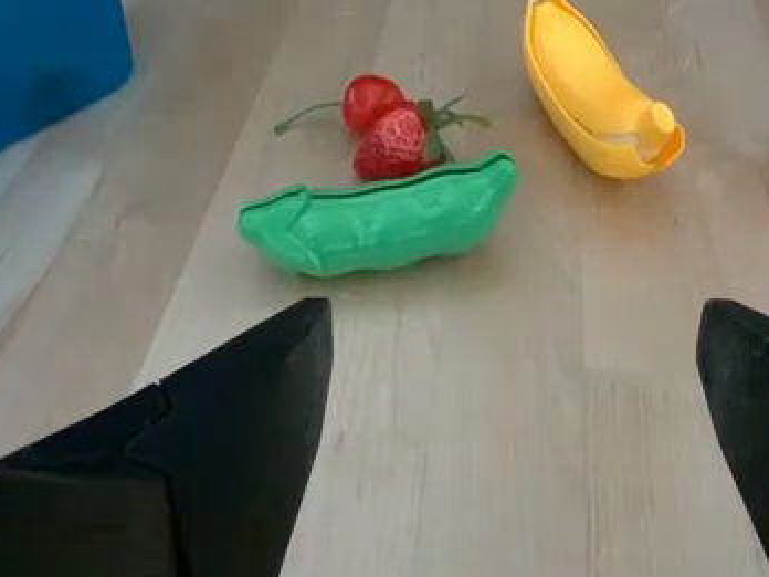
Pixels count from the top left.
**Question:** Would nudging the banana leftward in the camera's view give it more room from the pea pod?
**Answer:** no

**Question:** A crop window is centered on the banana. To re-center it on the pea pod, which way should it slide, right or left?
**Answer:** left

